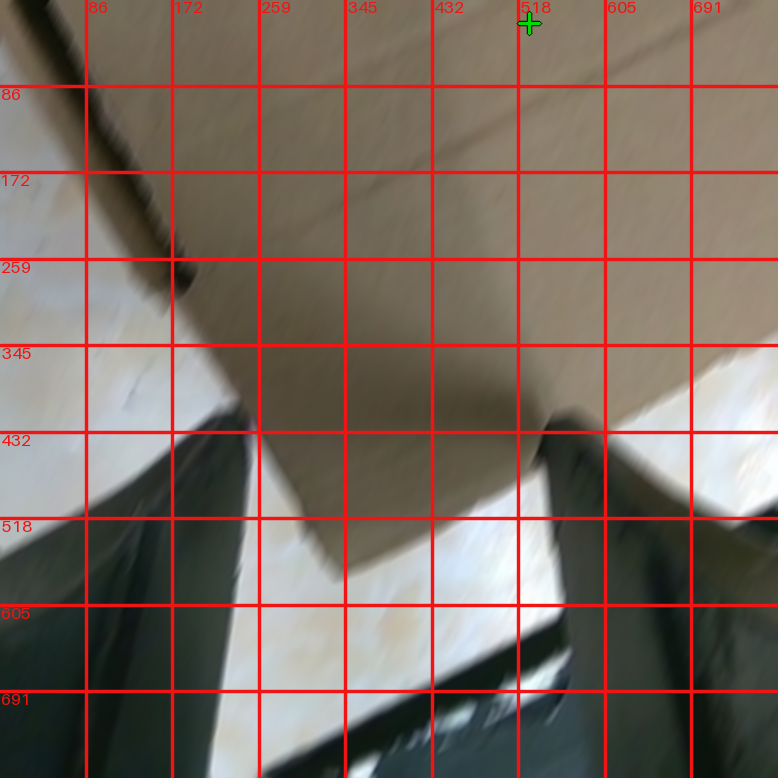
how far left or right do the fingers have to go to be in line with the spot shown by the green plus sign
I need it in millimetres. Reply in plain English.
I need to move sideways to line up with the spot shown by the green plus sign, and the move is 18 millimeters to the right.

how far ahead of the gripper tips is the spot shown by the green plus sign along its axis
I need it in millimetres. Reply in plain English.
The along-axis distance from the fingertips to the spot shown by the green plus sign works out to 41 millimeters.

